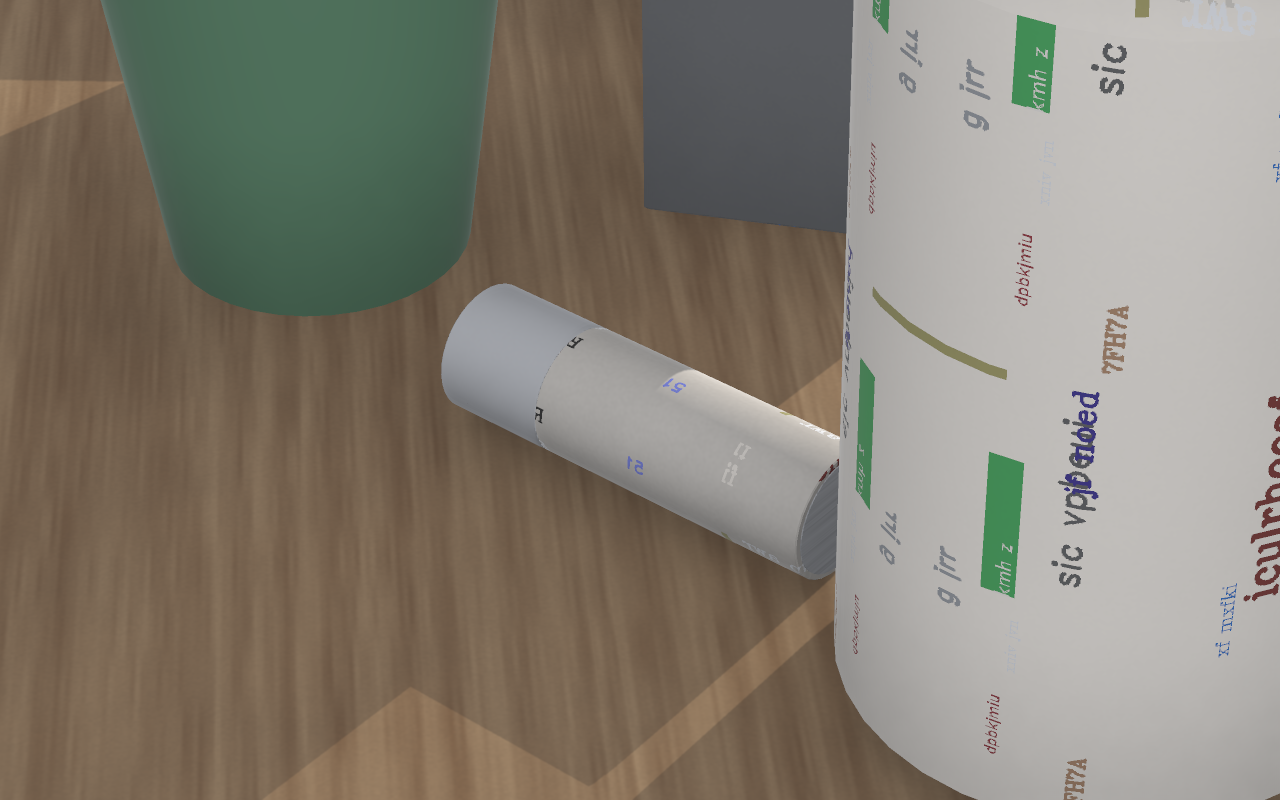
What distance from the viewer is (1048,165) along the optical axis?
1.265 feet

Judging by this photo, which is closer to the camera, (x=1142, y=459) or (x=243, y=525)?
(x=1142, y=459)

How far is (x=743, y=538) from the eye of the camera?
0.491 meters

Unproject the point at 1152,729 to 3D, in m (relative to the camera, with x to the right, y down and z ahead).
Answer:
(0.067, 0.043, 0.432)

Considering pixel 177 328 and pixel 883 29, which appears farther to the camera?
pixel 177 328

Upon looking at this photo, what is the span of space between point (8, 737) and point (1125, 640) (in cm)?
15.8

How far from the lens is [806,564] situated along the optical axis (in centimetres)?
48.7

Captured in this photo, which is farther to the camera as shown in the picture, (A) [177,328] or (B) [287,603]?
(A) [177,328]

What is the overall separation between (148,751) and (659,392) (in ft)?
0.307

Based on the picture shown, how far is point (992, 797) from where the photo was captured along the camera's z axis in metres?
0.445

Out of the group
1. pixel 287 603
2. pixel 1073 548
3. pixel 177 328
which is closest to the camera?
pixel 1073 548

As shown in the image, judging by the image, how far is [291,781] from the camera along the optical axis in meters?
0.460

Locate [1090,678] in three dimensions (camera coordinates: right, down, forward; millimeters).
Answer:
(58, 36, 428)

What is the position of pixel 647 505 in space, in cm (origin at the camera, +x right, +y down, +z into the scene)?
(0.1, 1.6, 50.9)

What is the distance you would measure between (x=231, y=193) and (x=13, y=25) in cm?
11.6

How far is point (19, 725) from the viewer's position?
47.0 centimetres

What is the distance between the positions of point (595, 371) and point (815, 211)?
7.9 centimetres

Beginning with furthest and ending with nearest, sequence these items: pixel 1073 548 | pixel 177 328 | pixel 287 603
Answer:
pixel 177 328, pixel 287 603, pixel 1073 548

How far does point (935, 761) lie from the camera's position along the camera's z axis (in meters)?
0.448

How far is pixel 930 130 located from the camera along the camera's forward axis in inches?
15.56

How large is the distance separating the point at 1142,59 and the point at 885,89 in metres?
0.039

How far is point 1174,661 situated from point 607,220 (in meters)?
0.178

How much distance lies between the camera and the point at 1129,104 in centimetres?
37.7
